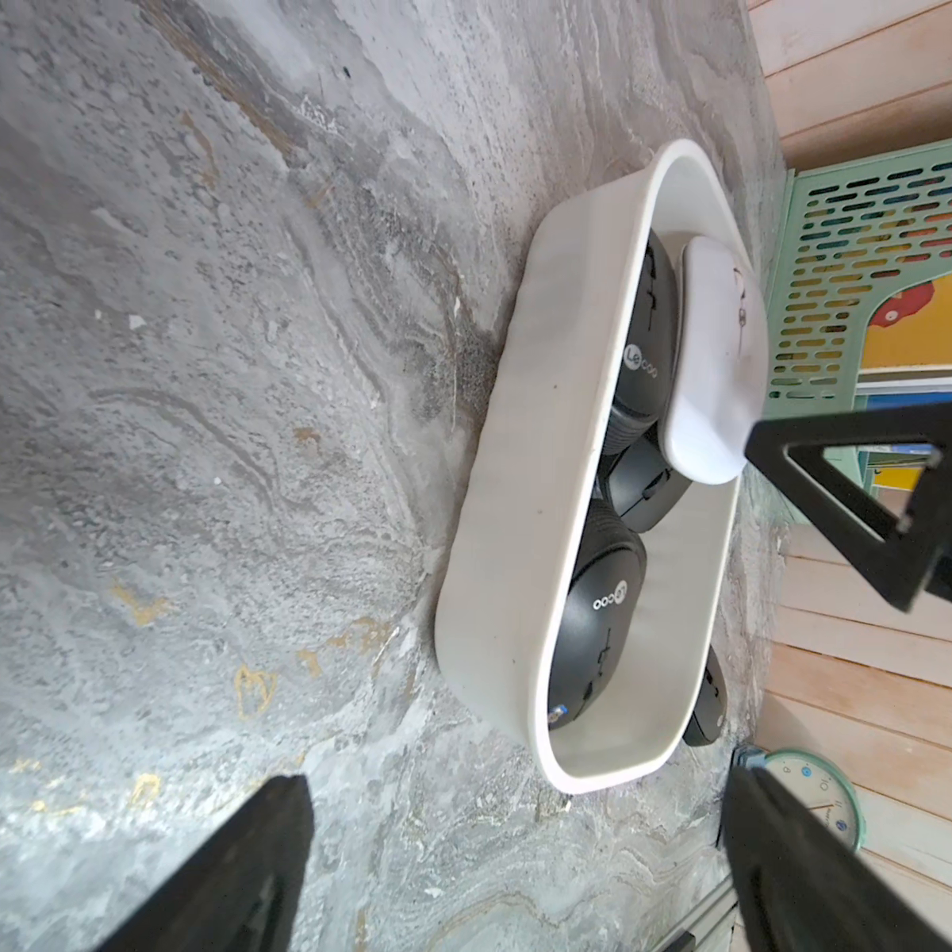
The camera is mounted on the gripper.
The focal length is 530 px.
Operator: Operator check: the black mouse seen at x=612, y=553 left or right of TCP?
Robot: Right.
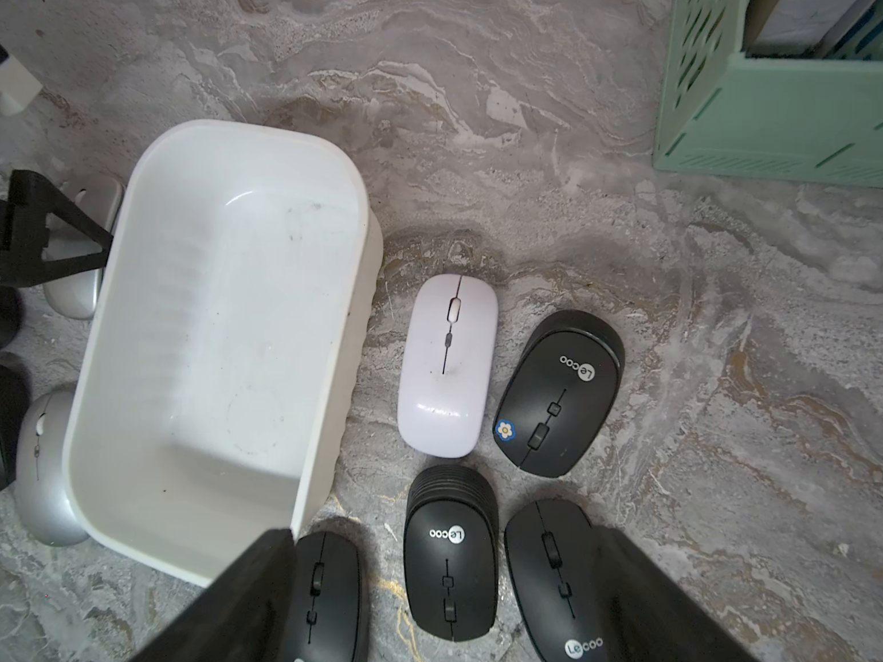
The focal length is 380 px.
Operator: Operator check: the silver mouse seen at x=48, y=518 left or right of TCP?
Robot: Left.
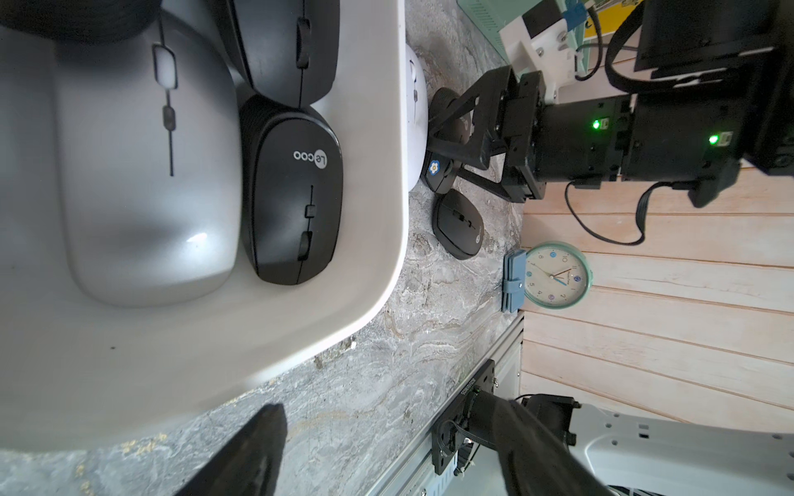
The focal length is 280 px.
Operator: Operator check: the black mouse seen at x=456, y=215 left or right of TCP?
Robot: Right.
